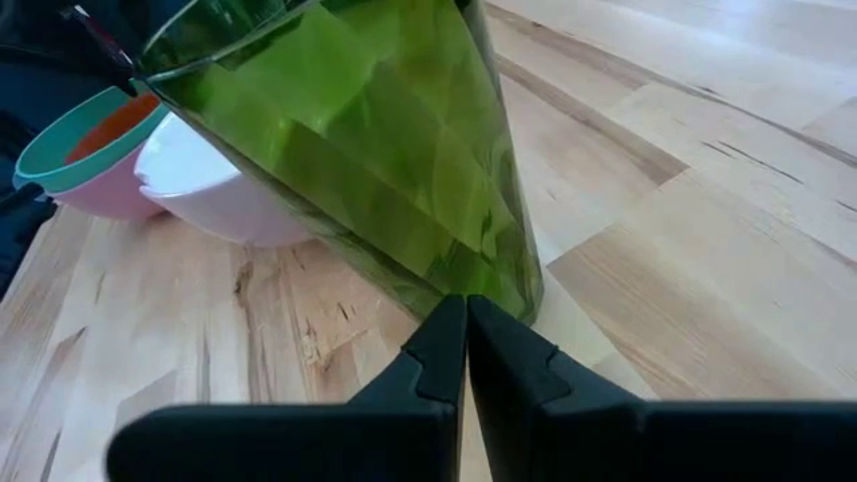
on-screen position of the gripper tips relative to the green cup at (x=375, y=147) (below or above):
Below.
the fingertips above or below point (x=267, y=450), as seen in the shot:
Above.
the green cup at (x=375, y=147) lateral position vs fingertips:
2 centimetres left.
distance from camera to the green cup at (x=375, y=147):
11 centimetres.
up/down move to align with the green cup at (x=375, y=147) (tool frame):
4 centimetres up.
